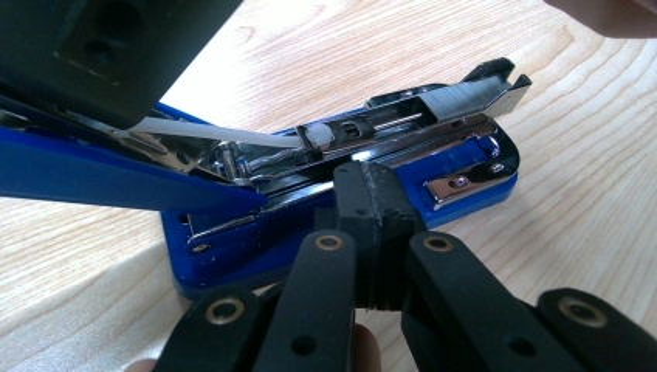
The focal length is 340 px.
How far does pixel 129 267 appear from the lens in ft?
0.347

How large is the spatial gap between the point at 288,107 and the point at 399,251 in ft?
0.327

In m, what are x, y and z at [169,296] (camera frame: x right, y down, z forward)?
(-0.049, 0.034, 0.102)

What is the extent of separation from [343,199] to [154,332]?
69 mm

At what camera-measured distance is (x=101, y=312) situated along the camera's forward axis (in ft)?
0.321

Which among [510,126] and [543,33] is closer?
[510,126]

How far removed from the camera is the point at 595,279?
0.397 feet

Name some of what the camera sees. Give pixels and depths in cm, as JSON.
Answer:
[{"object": "opened blue stapler", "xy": [465, 166], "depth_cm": 12.5}]

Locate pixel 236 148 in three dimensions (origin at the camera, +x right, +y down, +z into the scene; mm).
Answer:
(-27, -11, 97)

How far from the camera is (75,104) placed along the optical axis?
2.08 inches

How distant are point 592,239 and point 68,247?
0.619 feet

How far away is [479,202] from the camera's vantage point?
125 mm

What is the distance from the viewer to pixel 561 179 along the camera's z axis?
5.80 inches

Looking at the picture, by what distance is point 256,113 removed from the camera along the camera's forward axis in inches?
5.88

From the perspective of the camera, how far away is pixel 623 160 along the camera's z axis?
158mm

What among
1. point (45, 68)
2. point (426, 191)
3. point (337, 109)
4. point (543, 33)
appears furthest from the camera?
point (543, 33)

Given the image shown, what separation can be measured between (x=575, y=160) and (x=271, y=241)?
0.479 ft

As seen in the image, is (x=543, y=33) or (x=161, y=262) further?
(x=543, y=33)
